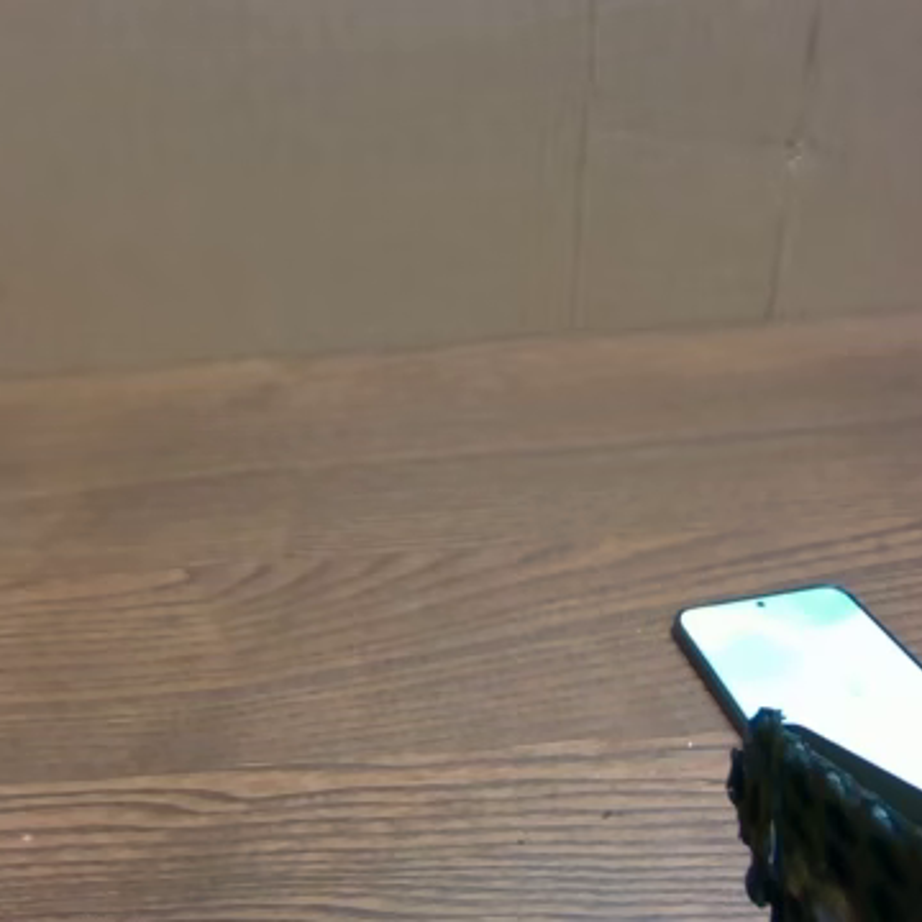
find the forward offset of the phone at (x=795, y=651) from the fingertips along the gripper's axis around 18.6 centimetres
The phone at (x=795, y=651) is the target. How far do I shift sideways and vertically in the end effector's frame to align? 17.1 centimetres to the right, 13.5 centimetres down
